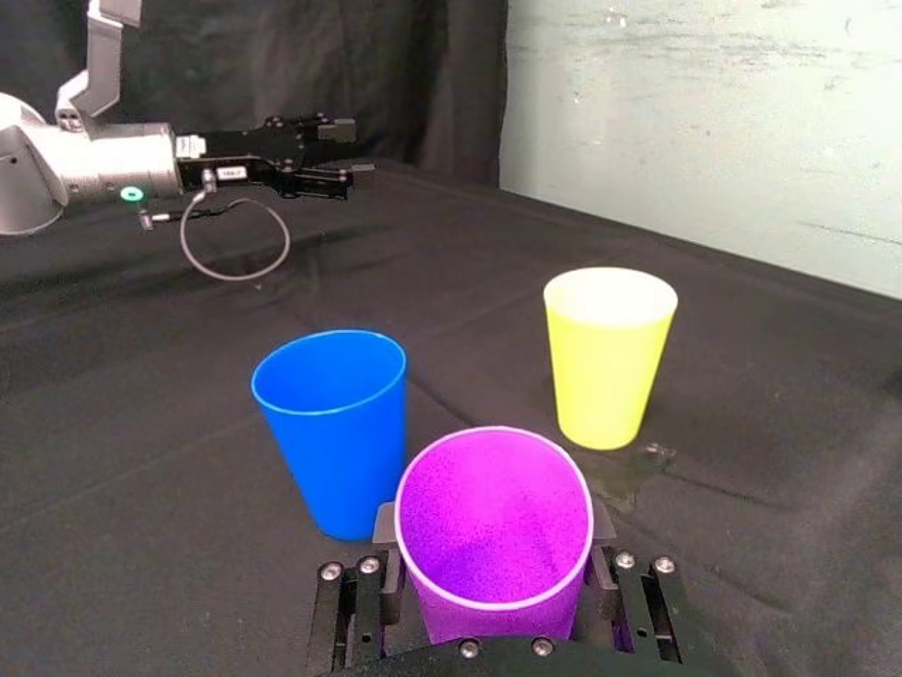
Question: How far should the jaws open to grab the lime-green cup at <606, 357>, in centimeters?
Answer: 5.2 cm

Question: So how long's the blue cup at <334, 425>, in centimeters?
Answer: 9.3 cm

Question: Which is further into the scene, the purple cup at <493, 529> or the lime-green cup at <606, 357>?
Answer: the lime-green cup

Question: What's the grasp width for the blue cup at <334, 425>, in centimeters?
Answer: 5.4 cm

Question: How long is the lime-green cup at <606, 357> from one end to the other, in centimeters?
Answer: 9.7 cm

